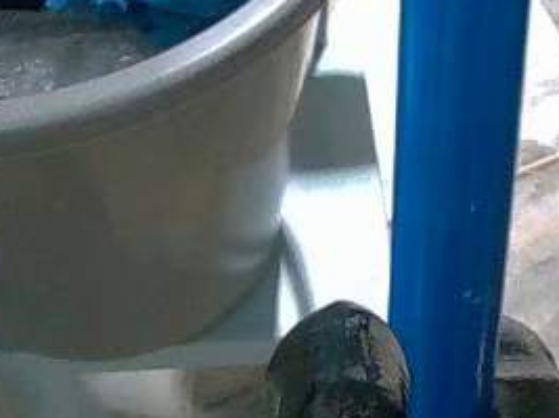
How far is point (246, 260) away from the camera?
0.520m

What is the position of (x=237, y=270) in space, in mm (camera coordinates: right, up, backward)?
(-25, -38, -516)

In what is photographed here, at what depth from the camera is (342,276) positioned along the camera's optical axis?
58.4 centimetres

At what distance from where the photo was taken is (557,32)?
106.5 cm

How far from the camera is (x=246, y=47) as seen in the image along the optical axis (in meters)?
0.292

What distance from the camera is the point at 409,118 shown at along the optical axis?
0.218ft

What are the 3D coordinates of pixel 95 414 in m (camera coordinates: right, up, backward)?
(-0.153, -0.172, -0.705)

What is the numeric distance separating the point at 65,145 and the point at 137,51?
4.16 inches

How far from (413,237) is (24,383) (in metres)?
0.587

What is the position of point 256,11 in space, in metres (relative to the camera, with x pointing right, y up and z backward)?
(-0.008, 0.066, -0.297)

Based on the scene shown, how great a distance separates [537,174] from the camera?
3.137ft

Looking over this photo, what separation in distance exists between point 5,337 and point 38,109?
10.90 inches

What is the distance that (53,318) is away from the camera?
1.482ft

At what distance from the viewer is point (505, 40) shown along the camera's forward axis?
63 mm

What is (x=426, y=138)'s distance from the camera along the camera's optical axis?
6.5cm
